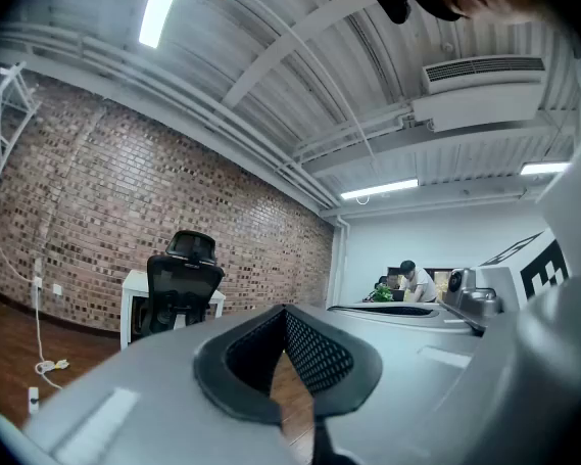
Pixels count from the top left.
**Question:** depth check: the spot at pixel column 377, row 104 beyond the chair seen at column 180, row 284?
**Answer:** Yes

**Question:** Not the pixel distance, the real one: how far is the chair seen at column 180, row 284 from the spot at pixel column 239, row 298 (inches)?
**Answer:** Roughly 47.4 inches

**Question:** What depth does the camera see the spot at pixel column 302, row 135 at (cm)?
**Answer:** Roughly 198.7 centimetres

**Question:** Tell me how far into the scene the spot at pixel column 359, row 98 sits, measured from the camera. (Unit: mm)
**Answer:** Roughly 1283 millimetres

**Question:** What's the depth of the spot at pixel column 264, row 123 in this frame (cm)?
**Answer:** Roughly 183.1 centimetres

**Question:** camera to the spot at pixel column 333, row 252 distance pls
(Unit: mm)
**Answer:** Roughly 3815 millimetres

